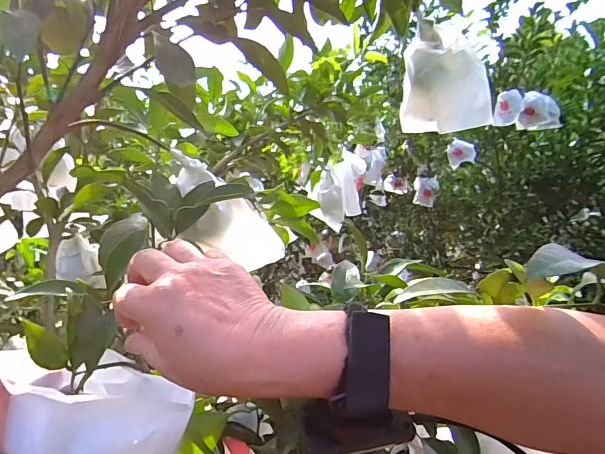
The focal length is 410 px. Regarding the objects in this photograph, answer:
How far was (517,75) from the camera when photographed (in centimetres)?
174.8

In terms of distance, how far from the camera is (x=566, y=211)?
7.055ft

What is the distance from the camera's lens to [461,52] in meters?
0.560

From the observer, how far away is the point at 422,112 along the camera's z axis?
0.611 meters

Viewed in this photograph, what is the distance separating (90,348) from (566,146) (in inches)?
84.04

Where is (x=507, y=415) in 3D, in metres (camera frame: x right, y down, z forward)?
(0.111, 0.102, 0.227)

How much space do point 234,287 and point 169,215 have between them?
0.117 meters

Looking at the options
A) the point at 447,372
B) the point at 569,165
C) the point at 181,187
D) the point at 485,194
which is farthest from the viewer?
the point at 485,194

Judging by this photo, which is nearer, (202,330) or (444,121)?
(202,330)

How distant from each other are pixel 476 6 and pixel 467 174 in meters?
0.932

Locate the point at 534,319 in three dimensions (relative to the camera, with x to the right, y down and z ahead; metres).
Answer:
(0.132, 0.053, 0.240)

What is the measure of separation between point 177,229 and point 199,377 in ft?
0.576

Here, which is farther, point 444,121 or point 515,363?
point 444,121

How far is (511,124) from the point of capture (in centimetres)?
182.2

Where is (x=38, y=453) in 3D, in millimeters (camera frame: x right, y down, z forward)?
(-179, 153, 275)

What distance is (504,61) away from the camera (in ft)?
6.027

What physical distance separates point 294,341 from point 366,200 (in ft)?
5.697

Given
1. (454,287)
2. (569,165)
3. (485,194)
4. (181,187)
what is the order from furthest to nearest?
(485,194) > (569,165) > (181,187) > (454,287)

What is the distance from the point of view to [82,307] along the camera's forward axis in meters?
0.320

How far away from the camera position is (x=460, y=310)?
0.248m

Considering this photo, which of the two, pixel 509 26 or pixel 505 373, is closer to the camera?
pixel 505 373

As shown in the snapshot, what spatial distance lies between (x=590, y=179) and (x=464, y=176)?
0.554 m

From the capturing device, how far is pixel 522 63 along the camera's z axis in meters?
1.702
